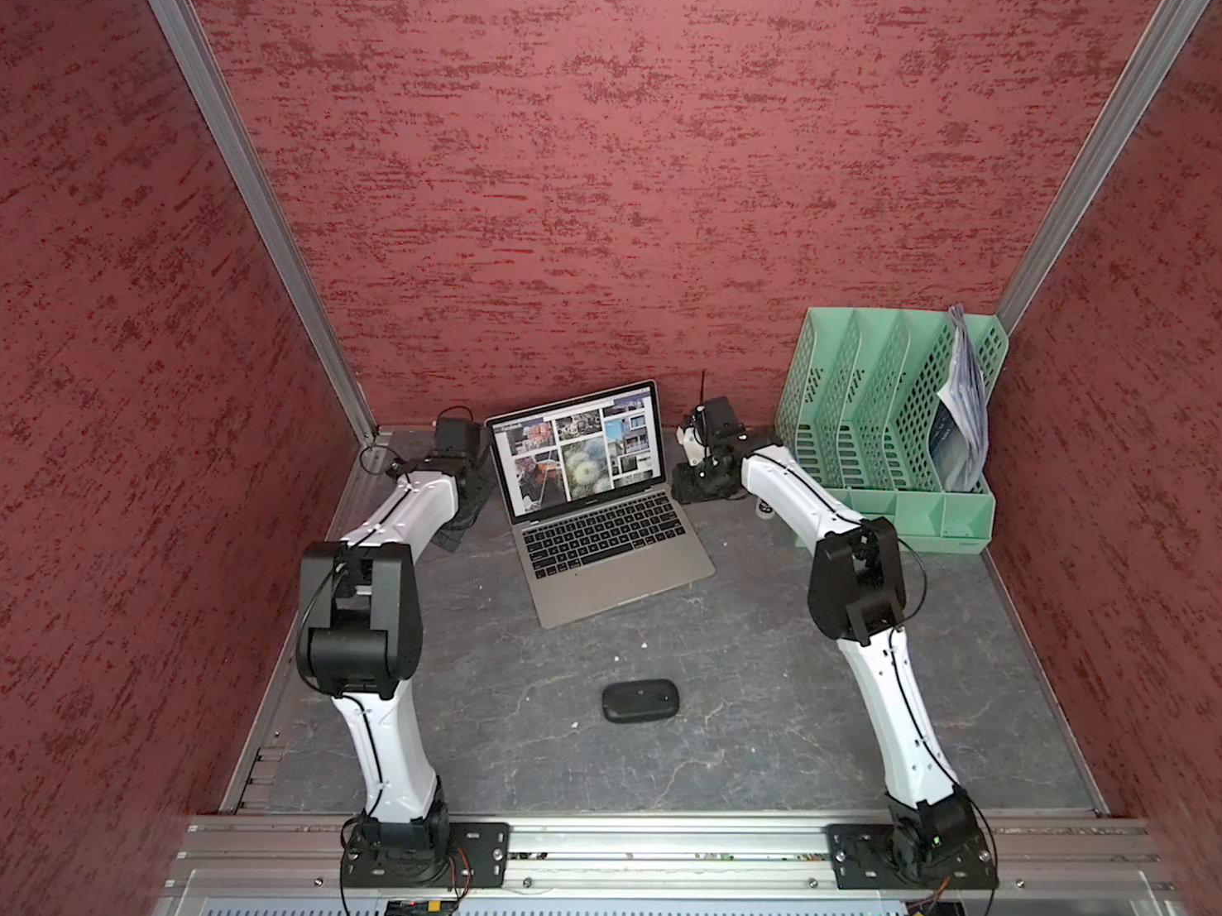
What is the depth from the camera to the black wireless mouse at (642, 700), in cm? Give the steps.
Actual size ≈ 11.3 cm
Edges: (603, 700), (681, 700)
Apparent size = 681 − 603 = 78 px
Focal length ≈ 600 px
Depth = focal length × actual size ÷ apparent size = 600 × 11.3 ÷ 78 = 86.9 cm
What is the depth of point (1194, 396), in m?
0.714
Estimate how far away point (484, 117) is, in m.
0.812
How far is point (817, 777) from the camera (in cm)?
82.2
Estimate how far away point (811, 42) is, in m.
0.745
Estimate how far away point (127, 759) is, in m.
0.672
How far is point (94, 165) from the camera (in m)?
0.626
